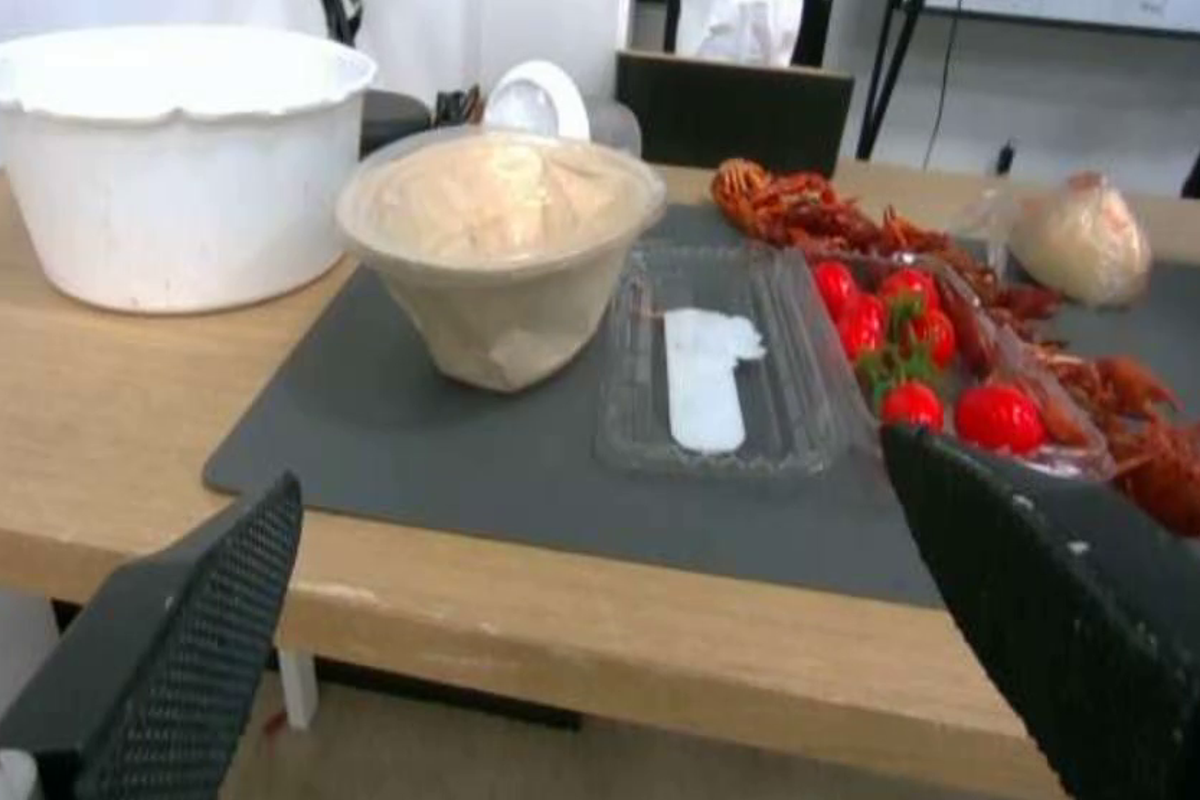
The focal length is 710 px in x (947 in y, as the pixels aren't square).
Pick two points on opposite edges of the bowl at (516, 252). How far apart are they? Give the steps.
Real span ≈ 13.4 cm
Edges: (360, 165), (606, 303)
Span in pixels = √((606 − 360)² + (303 − 165)²) = 282 px
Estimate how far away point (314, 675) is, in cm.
118.4
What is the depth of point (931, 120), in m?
2.385
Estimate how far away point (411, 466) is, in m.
0.303
